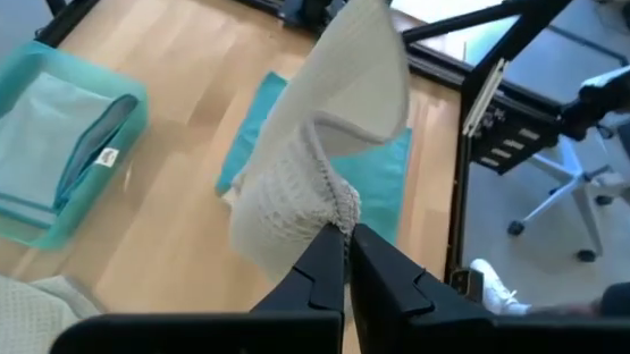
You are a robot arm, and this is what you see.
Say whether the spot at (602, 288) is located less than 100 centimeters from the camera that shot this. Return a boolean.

False

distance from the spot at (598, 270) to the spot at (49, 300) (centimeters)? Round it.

203 centimeters

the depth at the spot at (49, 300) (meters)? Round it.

0.43 meters

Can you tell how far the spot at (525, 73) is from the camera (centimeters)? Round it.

215 centimeters

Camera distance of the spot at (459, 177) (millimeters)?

680 millimeters

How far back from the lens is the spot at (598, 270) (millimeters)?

1646 millimeters

